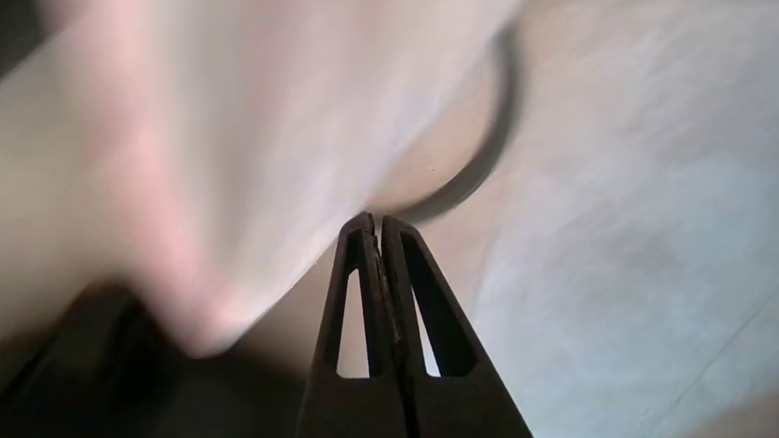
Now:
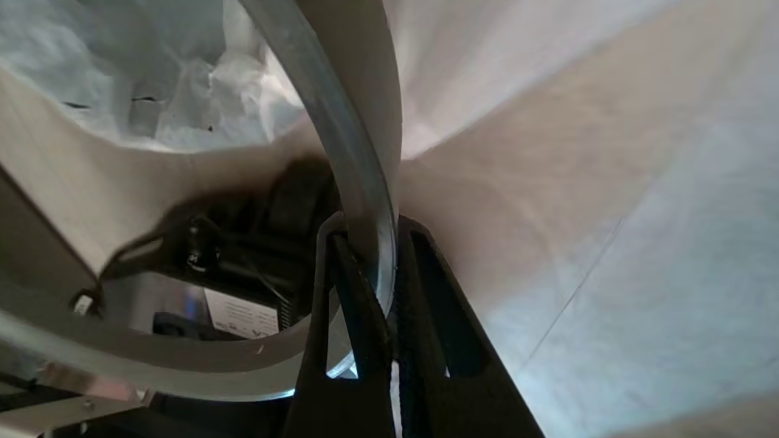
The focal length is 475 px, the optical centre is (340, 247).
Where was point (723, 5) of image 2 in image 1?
[482, 65]
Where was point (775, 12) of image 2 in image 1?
[534, 66]
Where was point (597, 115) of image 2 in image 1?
[404, 192]
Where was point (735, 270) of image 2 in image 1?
[602, 322]
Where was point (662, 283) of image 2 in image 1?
[537, 348]
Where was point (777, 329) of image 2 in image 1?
[663, 370]
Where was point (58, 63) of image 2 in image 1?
out of view
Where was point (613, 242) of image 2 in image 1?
[473, 317]
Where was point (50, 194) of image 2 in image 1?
out of view
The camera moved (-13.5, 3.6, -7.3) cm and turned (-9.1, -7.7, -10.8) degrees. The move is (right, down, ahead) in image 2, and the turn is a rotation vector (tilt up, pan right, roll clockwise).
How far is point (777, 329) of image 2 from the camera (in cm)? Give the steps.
Match in image 1: (663, 370)
Lens distortion: too large to triangulate
Depth ~ 63.2 cm
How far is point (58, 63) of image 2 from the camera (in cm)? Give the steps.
Match in image 1: out of view, so can't triangulate
Depth ~ 27.9 cm
